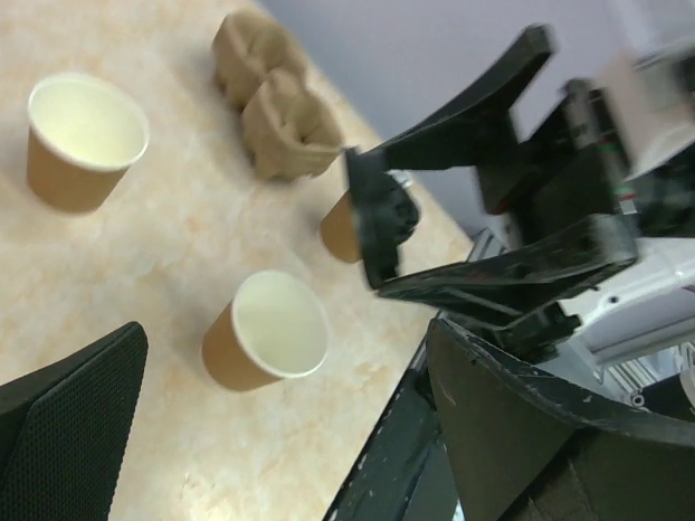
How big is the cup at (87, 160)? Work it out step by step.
Physical span ≈ 10.9 cm
Endpoints: (86, 212), (89, 75)
Apparent span = √((89 − 86)² + (212 − 75)²) = 137 px
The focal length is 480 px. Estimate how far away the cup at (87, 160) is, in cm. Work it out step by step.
Depth = focal length × physical span / apparent span = 480 × 10.9 / 137 = 38.2 cm
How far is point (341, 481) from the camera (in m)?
0.442
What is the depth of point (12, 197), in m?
0.398
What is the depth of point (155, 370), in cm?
39.6
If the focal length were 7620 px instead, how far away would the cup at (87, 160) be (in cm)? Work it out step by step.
Depth = focal length × physical span / apparent span = 7620 × 10.9 / 137 = 606.3 cm
